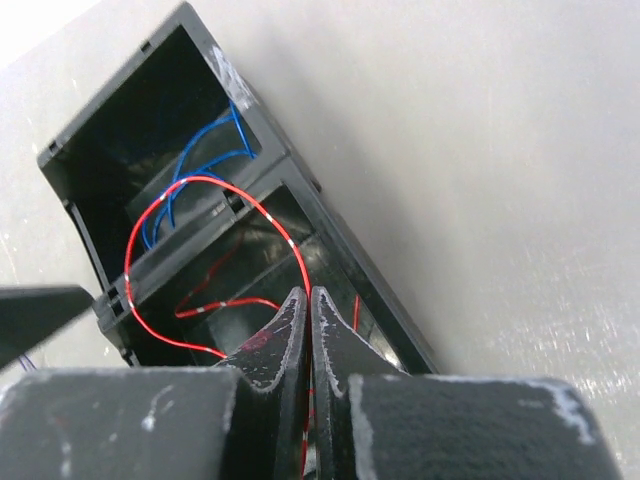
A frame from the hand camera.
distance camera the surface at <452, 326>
Approximately 21.8 centimetres.

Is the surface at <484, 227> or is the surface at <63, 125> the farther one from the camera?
The surface at <63, 125>.

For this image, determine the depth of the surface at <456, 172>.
Approximately 22.7 centimetres.

